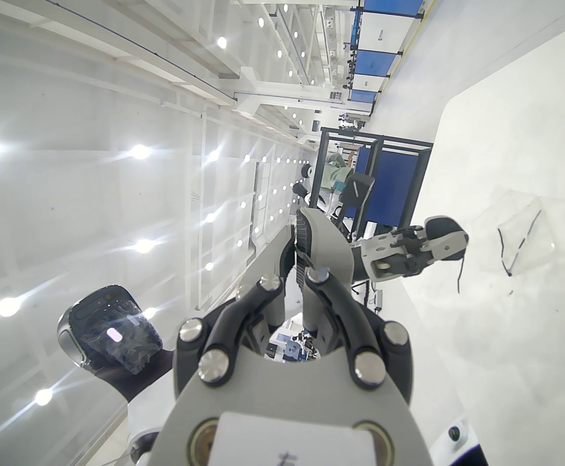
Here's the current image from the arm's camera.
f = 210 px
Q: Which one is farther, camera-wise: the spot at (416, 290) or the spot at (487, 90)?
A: the spot at (416, 290)
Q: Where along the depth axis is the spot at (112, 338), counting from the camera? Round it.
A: 44 centimetres
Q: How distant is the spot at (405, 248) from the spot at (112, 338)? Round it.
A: 62 centimetres
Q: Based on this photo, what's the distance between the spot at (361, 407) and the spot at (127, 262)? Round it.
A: 411 centimetres
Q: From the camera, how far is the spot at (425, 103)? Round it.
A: 277 centimetres
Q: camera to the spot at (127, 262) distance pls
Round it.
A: 320 centimetres
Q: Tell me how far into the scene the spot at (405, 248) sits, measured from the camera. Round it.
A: 25 centimetres
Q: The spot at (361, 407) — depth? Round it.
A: 5 centimetres
